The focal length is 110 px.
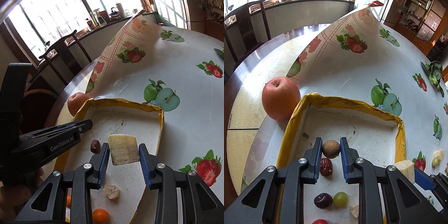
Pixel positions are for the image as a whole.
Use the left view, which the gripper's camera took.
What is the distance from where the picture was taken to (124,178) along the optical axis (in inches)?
6.63

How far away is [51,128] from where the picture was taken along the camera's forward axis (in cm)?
16.5

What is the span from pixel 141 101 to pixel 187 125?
12.1 cm

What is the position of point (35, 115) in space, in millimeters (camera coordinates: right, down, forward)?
(-986, 30, 1096)

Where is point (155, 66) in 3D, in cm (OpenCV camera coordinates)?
(12.0, -13.1, 26.2)

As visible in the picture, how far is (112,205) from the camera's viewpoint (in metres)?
0.14

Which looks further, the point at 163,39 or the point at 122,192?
the point at 163,39

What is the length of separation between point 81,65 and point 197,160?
1232 millimetres

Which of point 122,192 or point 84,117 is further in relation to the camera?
point 84,117

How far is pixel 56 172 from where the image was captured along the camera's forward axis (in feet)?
0.22

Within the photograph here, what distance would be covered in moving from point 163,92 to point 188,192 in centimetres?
22.4

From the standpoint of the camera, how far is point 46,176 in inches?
8.30

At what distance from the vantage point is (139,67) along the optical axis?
28.9 cm

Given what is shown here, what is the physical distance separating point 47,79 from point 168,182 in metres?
1.27

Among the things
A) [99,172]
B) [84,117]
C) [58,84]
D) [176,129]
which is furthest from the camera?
[58,84]

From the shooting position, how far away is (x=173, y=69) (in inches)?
9.15

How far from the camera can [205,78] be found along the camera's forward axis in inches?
7.10
